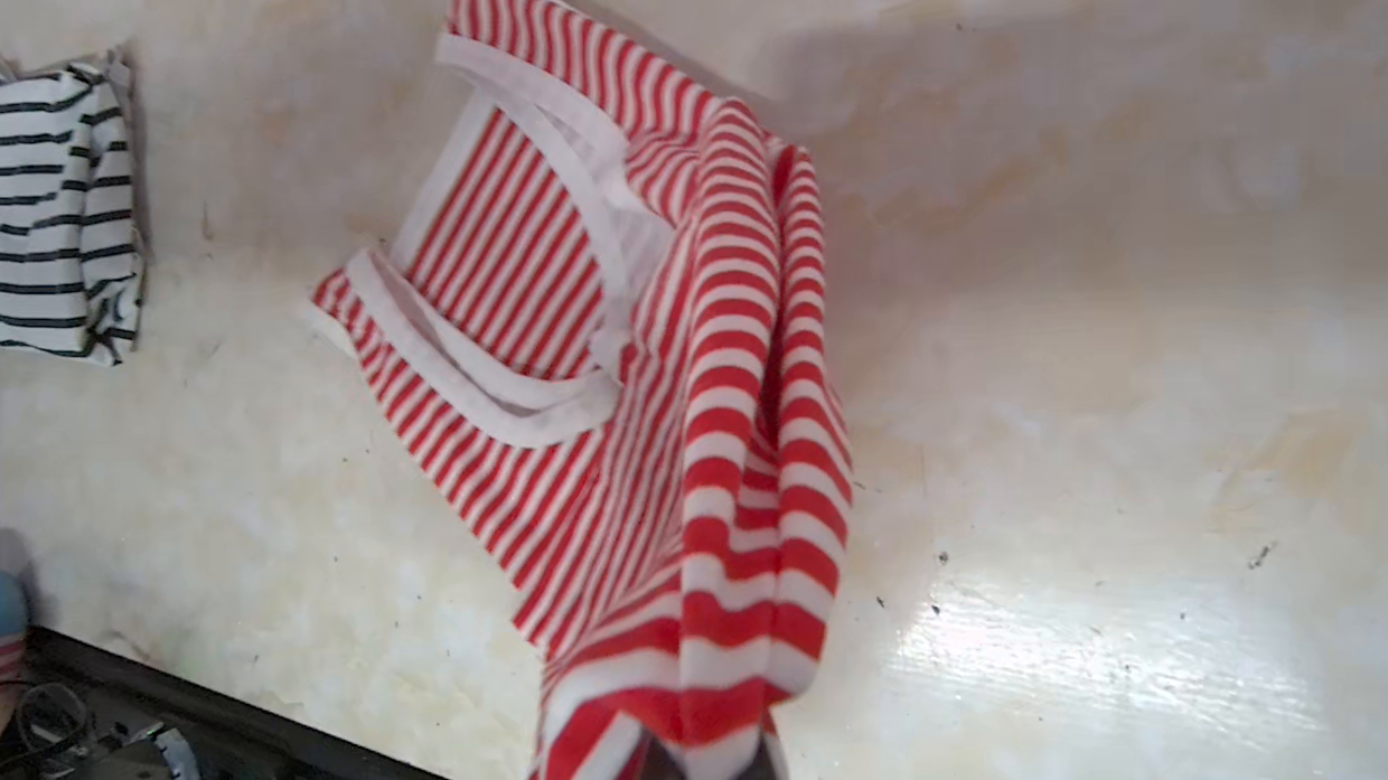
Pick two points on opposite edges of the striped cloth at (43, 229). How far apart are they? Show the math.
Actual span ≈ 15.4 cm
Edge pixels: (41, 351), (46, 72)
Span in the image = √((46 - 41)² + (351 - 72)²) = 279 px
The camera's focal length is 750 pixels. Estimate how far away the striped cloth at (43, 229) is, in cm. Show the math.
Depth = focal length × actual span / span in the image = 750 × 15.4 / 279 = 41.4 cm
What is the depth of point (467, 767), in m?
0.34
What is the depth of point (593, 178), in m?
0.29
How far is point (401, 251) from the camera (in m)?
0.34
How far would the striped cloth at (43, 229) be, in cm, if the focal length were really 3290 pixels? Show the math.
Depth = focal length × actual span / span in the image = 3290 × 15.4 / 279 = 181.6 cm
